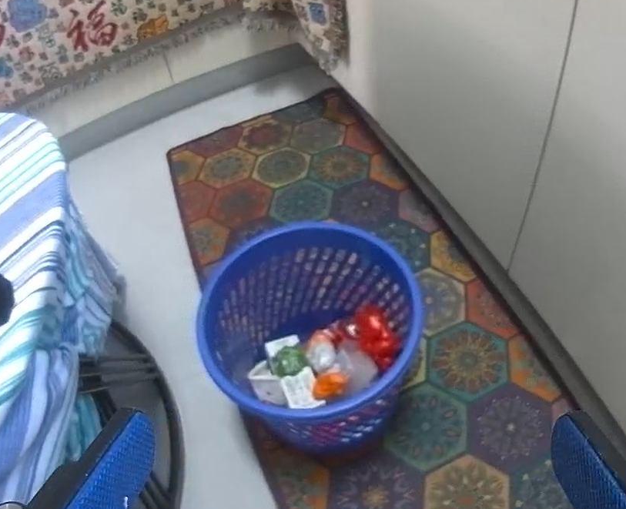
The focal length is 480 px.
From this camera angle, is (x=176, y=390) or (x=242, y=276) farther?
(x=176, y=390)

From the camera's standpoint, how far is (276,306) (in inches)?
25.94

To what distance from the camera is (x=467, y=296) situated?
77.4cm

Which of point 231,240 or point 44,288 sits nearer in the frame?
point 44,288

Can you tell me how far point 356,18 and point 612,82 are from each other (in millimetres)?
561

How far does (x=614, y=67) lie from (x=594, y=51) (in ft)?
0.08

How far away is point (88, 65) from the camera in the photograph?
974 millimetres

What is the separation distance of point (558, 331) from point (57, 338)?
2.018ft

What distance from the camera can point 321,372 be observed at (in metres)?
0.61

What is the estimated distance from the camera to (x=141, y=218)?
99.0 centimetres

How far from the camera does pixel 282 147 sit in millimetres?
1063

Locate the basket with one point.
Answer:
[310, 335]

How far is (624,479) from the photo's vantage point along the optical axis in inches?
2.64

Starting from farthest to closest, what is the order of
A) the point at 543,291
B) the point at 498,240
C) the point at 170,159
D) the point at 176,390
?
the point at 170,159 > the point at 176,390 > the point at 498,240 > the point at 543,291

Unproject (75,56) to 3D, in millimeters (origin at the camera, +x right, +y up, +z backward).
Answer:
(-555, 458, -936)

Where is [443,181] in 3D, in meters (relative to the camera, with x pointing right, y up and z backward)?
(0.213, 0.122, -0.757)

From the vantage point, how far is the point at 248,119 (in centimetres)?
115.0

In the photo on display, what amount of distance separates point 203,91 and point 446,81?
0.78m
